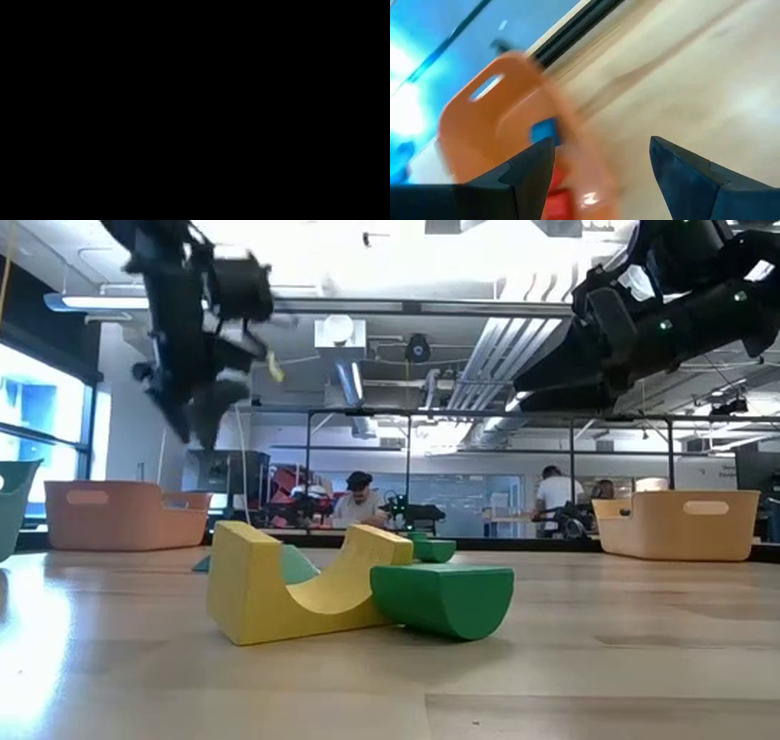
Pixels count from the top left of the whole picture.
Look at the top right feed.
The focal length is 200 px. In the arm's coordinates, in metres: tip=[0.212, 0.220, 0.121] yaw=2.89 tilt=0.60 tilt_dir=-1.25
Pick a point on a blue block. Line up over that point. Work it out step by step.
Blue block: at (543, 130)
Going straight down, the gripper lands at: (635, 143)
Error right in the image ≈ -0.108 m
Error up in the image ≈ 0.018 m
Image right, in the arm's axes = (cos(yaw), sin(yaw)) = (cos(2.89), sin(2.89)) = (-0.969, 0.249)
Image up, in the arm's axes = (-sin(yaw), cos(yaw)) = (-0.249, -0.969)
Move = error right × image right + error up × image up = -0.108 × (-0.969, 0.249) + 0.018 × (-0.249, -0.969) = (0.100, -0.044) m
Goal = tip + move = (0.212, 0.220) + (0.100, -0.044) = (0.312, 0.176) m
Distance to move = √(0.100² + (-0.044)²) = 0.109 m
Already lined up (within 0.02 m)? 0.109 ≥ 0.02, so no
